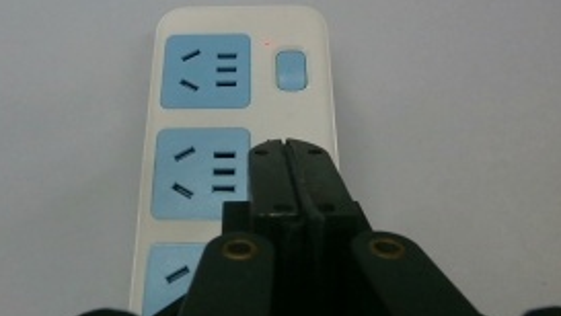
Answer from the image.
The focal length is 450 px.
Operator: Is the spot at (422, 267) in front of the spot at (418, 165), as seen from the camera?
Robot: yes
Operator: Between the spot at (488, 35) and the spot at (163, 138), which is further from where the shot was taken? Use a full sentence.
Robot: Comparing the spot at (163, 138) with the spot at (488, 35), the object at greater depth is the spot at (488, 35).
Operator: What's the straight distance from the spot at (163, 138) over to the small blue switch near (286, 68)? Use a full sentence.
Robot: The Euclidean distance from the spot at (163, 138) to the small blue switch near (286, 68) measures 55mm.
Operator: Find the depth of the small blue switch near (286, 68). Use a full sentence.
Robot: Measured from the camera, the small blue switch near (286, 68) is 175mm away.
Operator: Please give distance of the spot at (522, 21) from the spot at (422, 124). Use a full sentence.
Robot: Taking depth into account, the spot at (522, 21) and the spot at (422, 124) are 80mm apart.
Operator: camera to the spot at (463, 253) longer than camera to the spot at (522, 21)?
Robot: no
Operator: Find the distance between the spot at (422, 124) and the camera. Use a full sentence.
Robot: From the viewpoint of this photo, the spot at (422, 124) is 203mm away.
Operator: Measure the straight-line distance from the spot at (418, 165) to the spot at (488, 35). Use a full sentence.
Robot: The estimated distance from the spot at (488, 35) to the spot at (418, 165) is 80mm.
